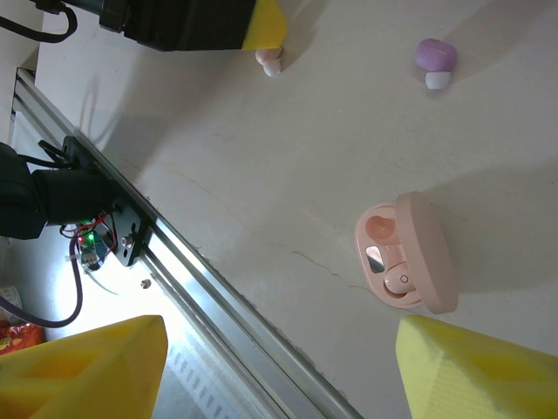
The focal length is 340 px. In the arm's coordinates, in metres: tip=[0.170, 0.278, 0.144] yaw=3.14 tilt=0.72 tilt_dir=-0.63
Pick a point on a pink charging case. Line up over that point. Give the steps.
Pink charging case: at (405, 253)
Going straight down, the gripper lands at: (403, 260)
Error right in the picture ≈ 0.011 m
Error up in the picture ≈ 0.011 m
Picture right, in the arm's axes = (cos(yaw), sin(yaw)) = (cos(3.14), sin(3.14)) = (-1.000, 0.002)
Picture up, in the arm's axes = (-sin(yaw), cos(yaw)) = (-0.002, -1.000)
Move = error right × picture right + error up × picture up = 0.011 × (-1.000, 0.002) + 0.011 × (-0.002, -1.000) = (-0.011, -0.011) m
Goal = tip + move = (0.170, 0.278) + (-0.011, -0.011) = (0.159, 0.267) m
Length of the move = √((-0.011)² + (-0.011)²) = 0.016 m
Lined up before moving (within 0.02 m)? 0.016 < 0.02, so yes
